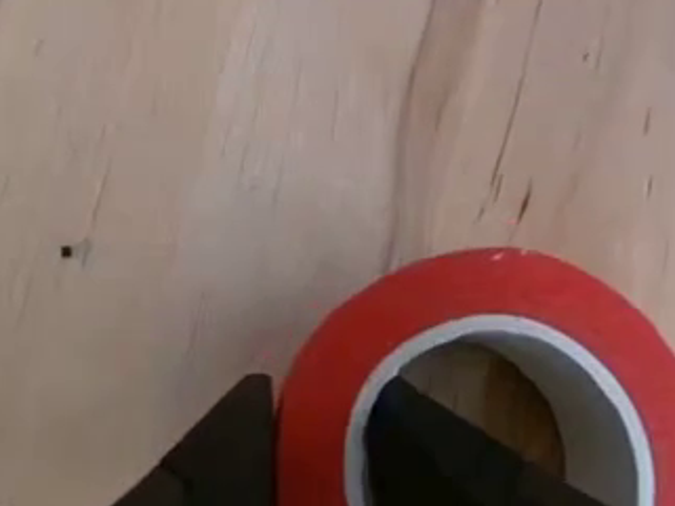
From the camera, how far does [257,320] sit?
4.12 inches

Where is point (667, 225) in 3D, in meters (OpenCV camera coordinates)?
(0.051, -0.004, 0.113)

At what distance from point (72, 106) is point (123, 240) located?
0.077 ft

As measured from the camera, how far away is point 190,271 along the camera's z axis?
10.4 cm

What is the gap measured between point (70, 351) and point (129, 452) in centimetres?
1.8

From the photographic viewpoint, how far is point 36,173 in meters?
0.104

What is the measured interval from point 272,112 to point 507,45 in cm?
4.0

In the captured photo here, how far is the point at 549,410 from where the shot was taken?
0.368ft

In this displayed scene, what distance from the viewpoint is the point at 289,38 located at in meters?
0.111

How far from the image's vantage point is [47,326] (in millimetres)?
101

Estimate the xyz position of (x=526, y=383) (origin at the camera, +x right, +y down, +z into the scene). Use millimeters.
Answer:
(30, 21, 112)

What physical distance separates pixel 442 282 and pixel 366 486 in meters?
0.030

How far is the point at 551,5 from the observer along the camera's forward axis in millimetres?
116

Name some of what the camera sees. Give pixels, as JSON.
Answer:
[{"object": "red ring-shaped tape roll", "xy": [503, 431]}]

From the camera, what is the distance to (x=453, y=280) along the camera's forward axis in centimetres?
9.9
